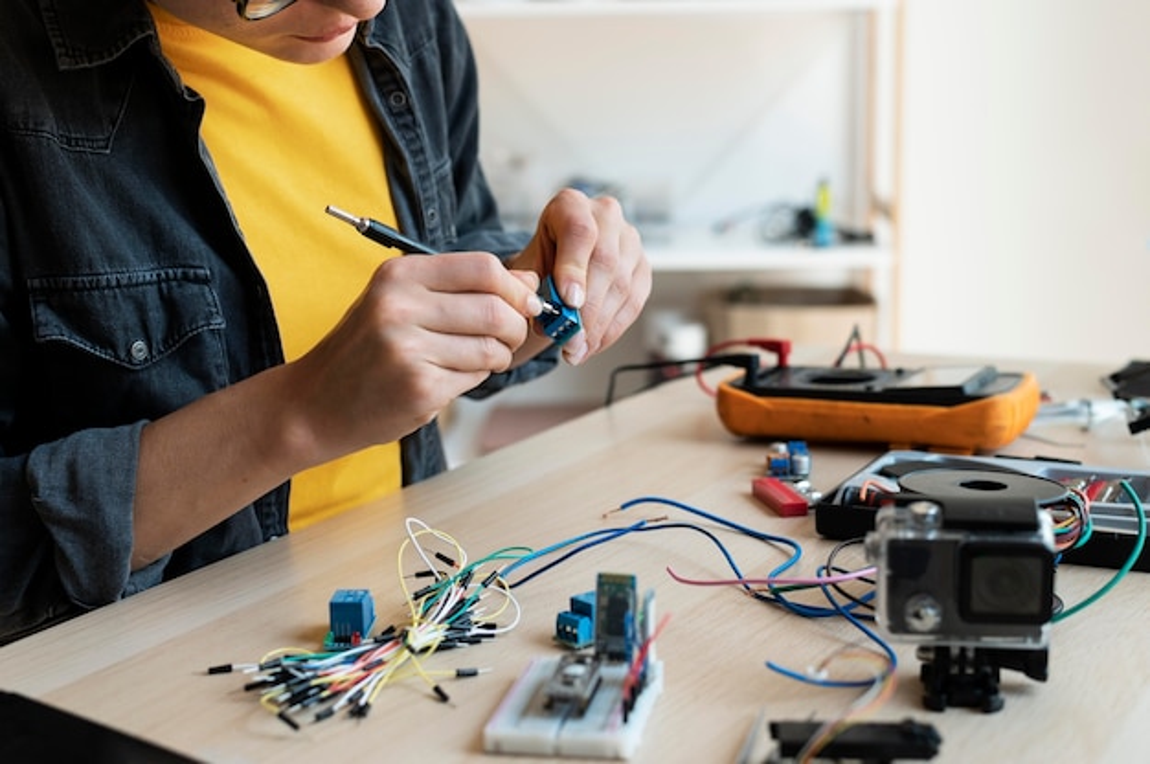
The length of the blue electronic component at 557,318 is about 3.6 centimeters.
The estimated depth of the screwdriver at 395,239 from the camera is 107.5 centimeters.
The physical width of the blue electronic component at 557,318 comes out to 2.1 centimeters.
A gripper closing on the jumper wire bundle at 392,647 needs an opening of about 8.3 centimeters.
